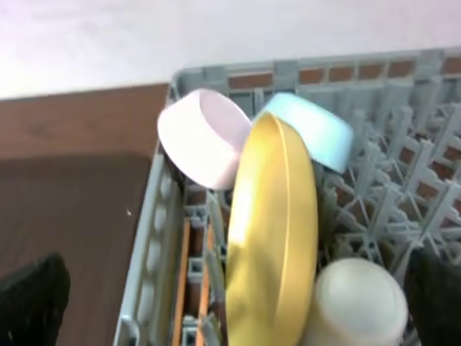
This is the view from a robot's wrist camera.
The lateral move that lines the hand up with the dark brown serving tray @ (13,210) is 281 mm left.
The forward offset of the dark brown serving tray from the gripper's fingertips along the tool axis is 293 mm.
